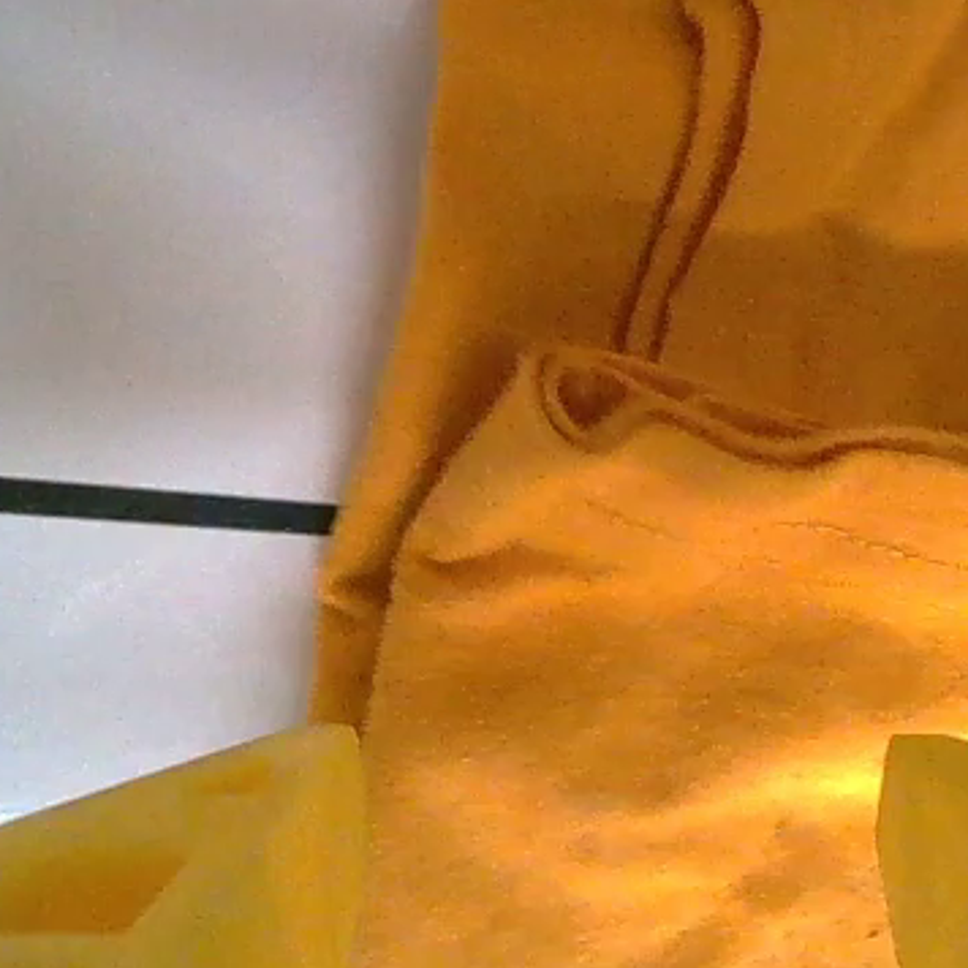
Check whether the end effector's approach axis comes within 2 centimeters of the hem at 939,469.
no
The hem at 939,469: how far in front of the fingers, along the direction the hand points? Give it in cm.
3.8
